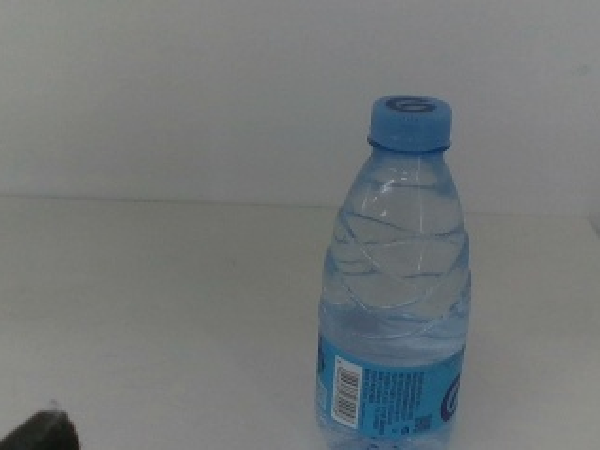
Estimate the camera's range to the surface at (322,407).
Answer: From the lens, the surface at (322,407) is about 37.9 cm away.
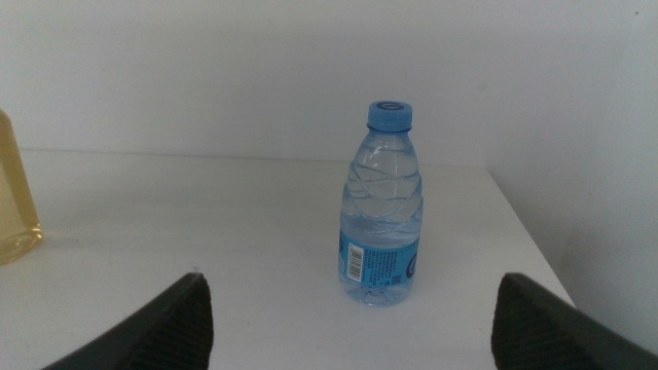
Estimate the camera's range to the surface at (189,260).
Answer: From the lens, the surface at (189,260) is about 43.1 cm away.
